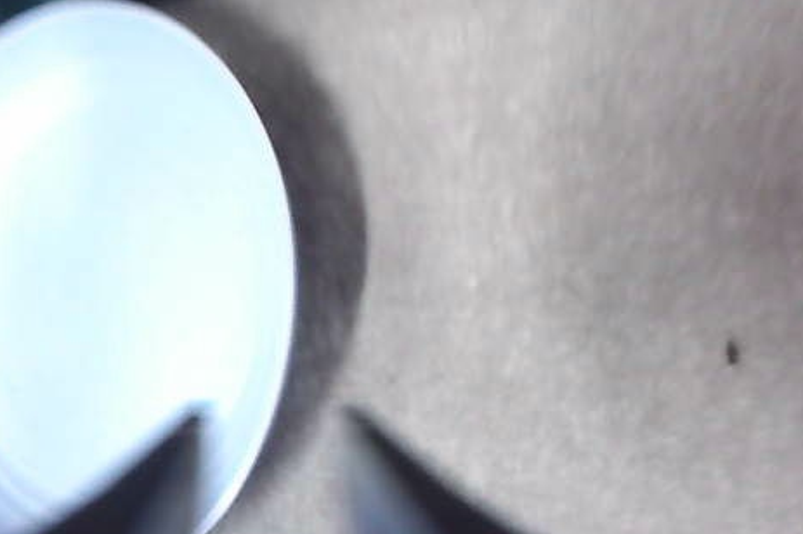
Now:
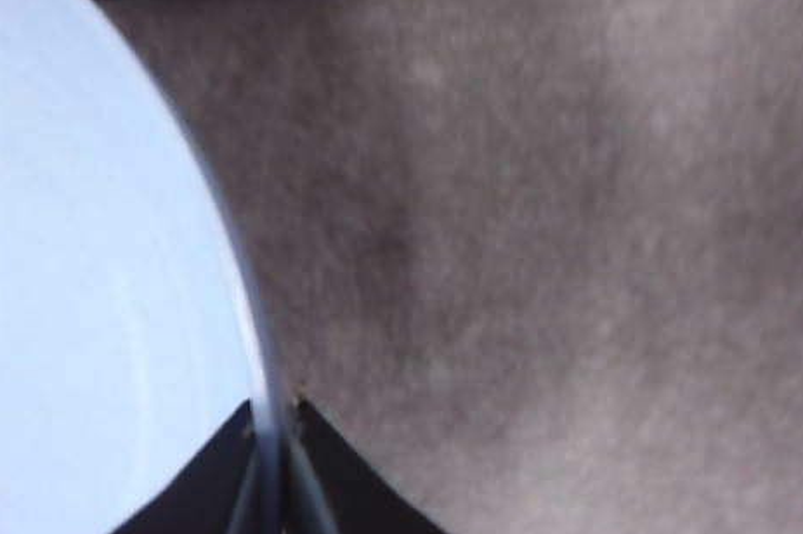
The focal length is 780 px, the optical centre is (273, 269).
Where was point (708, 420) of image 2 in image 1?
[557, 356]
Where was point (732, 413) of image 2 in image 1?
[576, 348]
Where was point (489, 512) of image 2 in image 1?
hidden
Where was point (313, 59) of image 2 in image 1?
[231, 67]
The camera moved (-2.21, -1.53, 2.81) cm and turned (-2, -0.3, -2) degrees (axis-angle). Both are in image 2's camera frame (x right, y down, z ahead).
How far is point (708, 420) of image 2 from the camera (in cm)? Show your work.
Match in image 1: (557, 356)
Lens distortion: small
Without the rotation = (557, 356) rotated by (2, 0.3, 2) degrees = (558, 339)
Shift in x = 558 - 708 = -150 px
Pixels from centre = 558 - 273 = 285 px
Depth = (focal length × move right - pixels from centre × move ahead) / shift = (780 × (-2.21) - 285 × 2.81) / (-150) = (-1723.8 - 800.85) / (-150) = -2524.65 / (-150) = 16.8 cm
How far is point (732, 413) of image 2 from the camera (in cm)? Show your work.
Match in image 1: (576, 348)
Lens distortion: small
Without the rotation = (576, 348) rotated by (2, 0.3, 2) degrees = (577, 331)
Shift in x = 577 - 732 = -155 px
Pixels from centre = 577 - 273 = 304 px
Depth = (focal length × move right - pixels from centre × move ahead) / shift = (780 × (-2.21) - 304 × 2.81) / (-155) = (-1723.8 - 854.24) / (-155) = -2578.04 / (-155) = 16.6 cm
